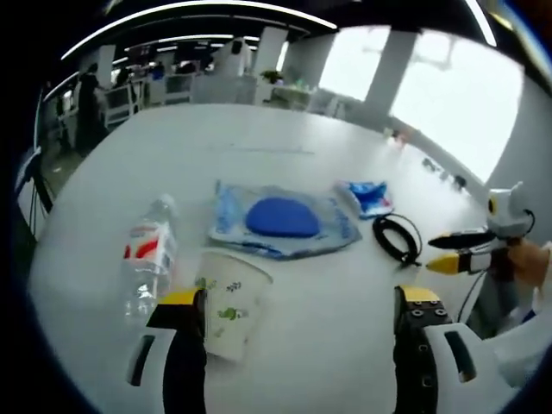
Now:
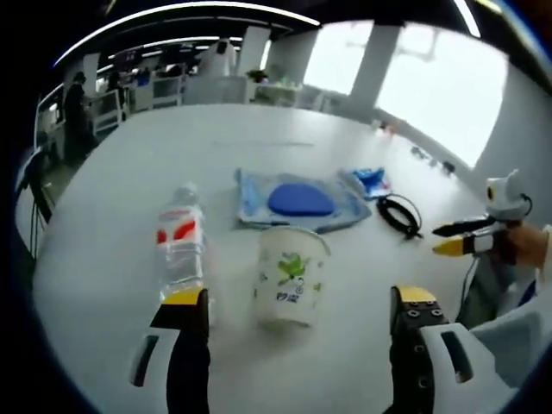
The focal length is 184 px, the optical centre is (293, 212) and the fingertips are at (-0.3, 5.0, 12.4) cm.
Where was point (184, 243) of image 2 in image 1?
[145, 262]
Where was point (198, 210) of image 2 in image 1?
[166, 227]
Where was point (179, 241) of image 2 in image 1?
[141, 259]
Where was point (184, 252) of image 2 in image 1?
[143, 271]
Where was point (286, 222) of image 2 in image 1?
[260, 243]
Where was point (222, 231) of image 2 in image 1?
[194, 247]
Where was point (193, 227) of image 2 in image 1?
[155, 246]
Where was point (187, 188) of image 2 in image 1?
[163, 201]
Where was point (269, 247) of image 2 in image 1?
[208, 276]
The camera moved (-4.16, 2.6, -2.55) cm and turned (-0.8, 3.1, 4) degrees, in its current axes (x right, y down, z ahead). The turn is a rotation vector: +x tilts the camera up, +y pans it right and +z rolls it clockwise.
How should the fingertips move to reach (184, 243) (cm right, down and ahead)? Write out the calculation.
In image 1: (145, 262)
Lens distortion: too large to triangulate
Depth by eye ≈ 13.9 cm
Right of the camera ≈ -9.6 cm
Down from the camera ≈ 2.8 cm
Offset = (right, down, depth) - fingertips = (-9.6, 2.8, 13.9) - (-0.3, 5.0, 12.4) = (-9.3, -2.2, 1.5) cm
Between the fingers? no
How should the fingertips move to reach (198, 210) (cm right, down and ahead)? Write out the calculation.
In image 1: (166, 227)
Lens distortion: too large to triangulate
Depth by eye ≈ 17.9 cm
Right of the camera ≈ -10.2 cm
Down from the camera ≈ -0.1 cm
Offset = (right, down, depth) - fingertips = (-10.2, -0.1, 17.9) - (-0.3, 5.0, 12.4) = (-9.9, -5.1, 5.5) cm
Between the fingers? no
